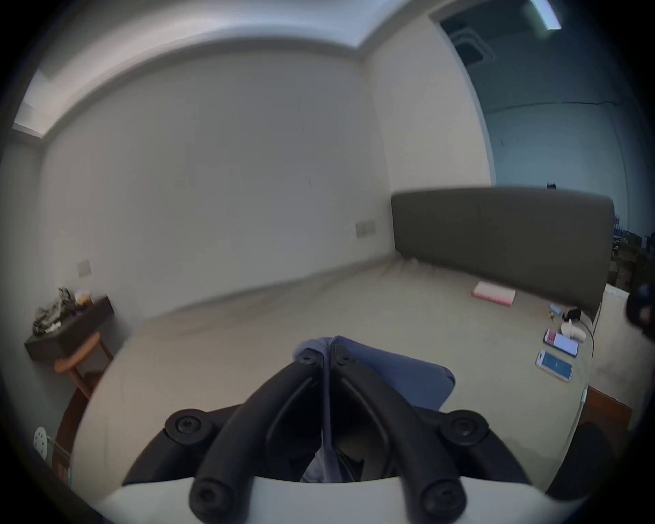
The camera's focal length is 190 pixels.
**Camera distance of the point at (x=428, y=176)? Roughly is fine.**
Depth: 43 in.

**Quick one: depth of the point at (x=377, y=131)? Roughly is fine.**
Close to 52 in.

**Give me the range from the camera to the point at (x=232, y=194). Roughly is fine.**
Close to 40 in.

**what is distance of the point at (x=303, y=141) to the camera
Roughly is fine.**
It's about 44 in away.

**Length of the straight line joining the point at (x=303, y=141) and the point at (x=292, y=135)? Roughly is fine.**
It's about 3 in.

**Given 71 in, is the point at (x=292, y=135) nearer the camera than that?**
yes

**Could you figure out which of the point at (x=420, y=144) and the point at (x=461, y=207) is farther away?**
Probably the point at (x=420, y=144).

